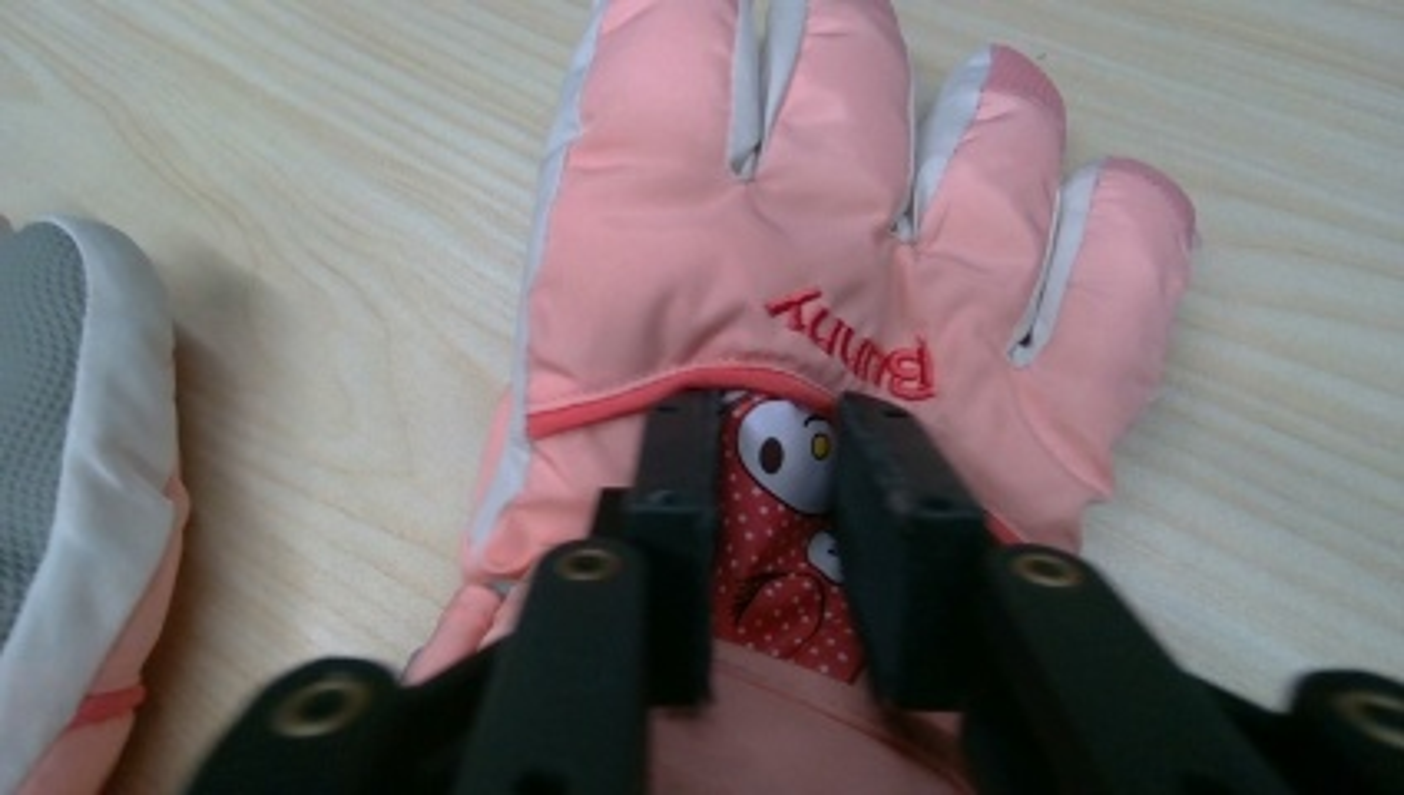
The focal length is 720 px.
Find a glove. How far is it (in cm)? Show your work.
Pixel: (802, 243)
Opposite edges: (523, 307), (1109, 460)
Apparent size = √((1109 - 523)² + (460 - 307)²) = 606 px
Real size ≈ 8.4 cm
Depth = focal length · real size / apparent size = 720 · 8.4 / 606 = 10.0 cm
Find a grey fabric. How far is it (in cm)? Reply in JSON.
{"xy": [41, 260], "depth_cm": 12.1}
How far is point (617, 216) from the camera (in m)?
0.10
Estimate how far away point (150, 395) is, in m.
0.12
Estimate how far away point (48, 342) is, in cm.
11.5
